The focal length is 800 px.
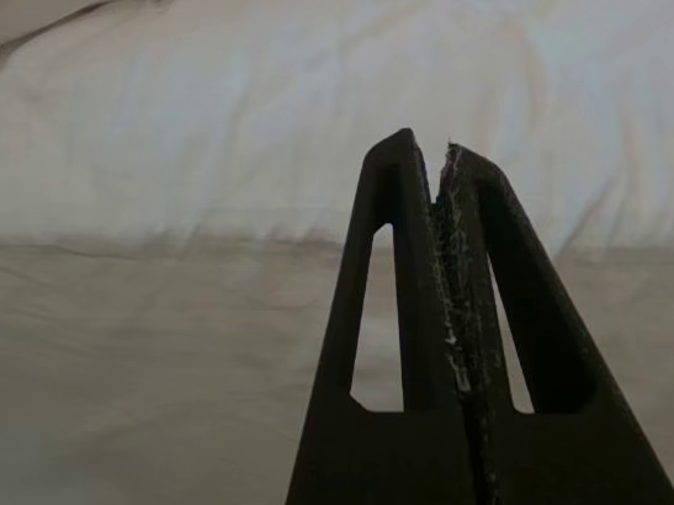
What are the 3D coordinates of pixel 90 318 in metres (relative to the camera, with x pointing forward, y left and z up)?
(0.388, 0.117, -0.031)

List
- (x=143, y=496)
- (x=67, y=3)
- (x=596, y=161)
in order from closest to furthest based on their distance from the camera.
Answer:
1. (x=596, y=161)
2. (x=67, y=3)
3. (x=143, y=496)

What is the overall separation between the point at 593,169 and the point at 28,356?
0.936 ft

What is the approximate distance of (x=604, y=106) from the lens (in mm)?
367

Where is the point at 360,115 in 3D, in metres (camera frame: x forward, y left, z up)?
(0.366, -0.011, 0.063)

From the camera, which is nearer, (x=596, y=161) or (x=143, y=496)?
(x=596, y=161)

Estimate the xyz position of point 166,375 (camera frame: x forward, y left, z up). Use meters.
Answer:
(0.404, 0.084, -0.060)

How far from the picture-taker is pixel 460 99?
1.218 ft

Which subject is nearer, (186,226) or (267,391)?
(186,226)

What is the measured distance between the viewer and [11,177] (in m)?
0.371

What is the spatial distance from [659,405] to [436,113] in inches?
7.14

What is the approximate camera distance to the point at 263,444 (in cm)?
42.2

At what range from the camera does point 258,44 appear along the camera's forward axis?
0.393m

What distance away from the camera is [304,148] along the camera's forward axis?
362mm

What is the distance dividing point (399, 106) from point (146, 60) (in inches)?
4.96

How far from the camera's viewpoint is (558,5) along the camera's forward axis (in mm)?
415

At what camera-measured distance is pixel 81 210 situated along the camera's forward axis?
36.5 centimetres

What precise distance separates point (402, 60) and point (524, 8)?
0.270ft

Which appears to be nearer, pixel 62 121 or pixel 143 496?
pixel 62 121

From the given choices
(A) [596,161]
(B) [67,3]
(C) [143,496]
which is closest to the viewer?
(A) [596,161]

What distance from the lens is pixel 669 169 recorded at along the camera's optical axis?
34.9cm

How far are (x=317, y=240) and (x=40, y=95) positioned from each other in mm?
152

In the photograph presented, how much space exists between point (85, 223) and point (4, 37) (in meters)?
0.105
